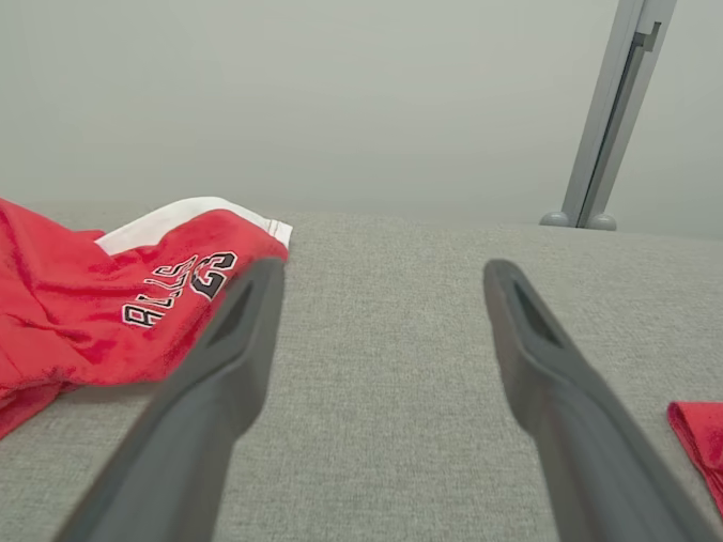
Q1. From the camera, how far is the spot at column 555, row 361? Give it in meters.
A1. 0.077 meters

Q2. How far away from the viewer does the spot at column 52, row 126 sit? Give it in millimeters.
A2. 711 millimeters

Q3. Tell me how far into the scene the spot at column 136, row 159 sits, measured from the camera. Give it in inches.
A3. 28.7 inches

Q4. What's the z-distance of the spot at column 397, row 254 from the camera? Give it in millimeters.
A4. 377 millimeters

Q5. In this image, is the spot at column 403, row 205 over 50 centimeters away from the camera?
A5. yes

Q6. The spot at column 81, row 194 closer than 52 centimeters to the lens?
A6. no

